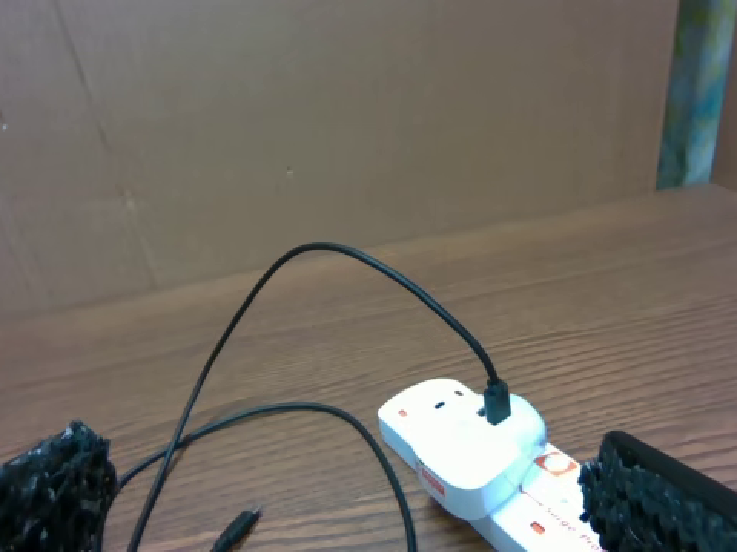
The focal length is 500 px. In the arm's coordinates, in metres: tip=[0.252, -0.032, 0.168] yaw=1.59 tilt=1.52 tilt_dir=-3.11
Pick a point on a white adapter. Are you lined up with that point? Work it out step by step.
White adapter: pixel (472, 457)
Going straight down, the gripper lands: below the picture
Offset right in the picture ≈ 0.037 m
Offset up in the picture ≈ 0.111 m
Picture right, in the arm's axes = (cos(yaw), sin(yaw)) = (cos(1.59), sin(1.59)) = (-0.019, 1.000)
Picture up, in the arm's axes = (-sin(yaw), cos(yaw)) = (-1.000, -0.019)
Move = offset right × picture right + offset up × picture up = 0.037 × (-0.019, 1.000) + 0.111 × (-1.000, -0.019) = (-0.112, 0.035) m
Goal = tip + move = (0.252, -0.032) + (-0.112, 0.035) = (0.140, 0.003) m
Distance to move = √((-0.112)² + 0.035²) = 0.117 m
Lined up (within 0.02 m)? 0.117 ≥ 0.02, so no
